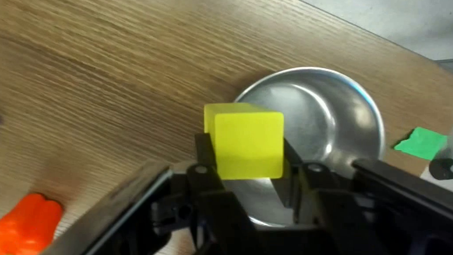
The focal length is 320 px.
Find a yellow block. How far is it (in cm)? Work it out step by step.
Pixel: (243, 125)
Edges: (212, 141), (283, 141)
Size in pixels = 283 - 212 = 71 px
True size ~ 3.2 cm
Distance = focal length * true size / size in pixels = 320 * 3.2 / 71 = 14.4 cm
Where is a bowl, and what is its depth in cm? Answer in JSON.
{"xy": [335, 132], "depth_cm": 27.0}
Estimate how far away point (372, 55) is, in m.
0.264
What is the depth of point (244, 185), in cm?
27.6
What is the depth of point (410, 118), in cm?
27.9
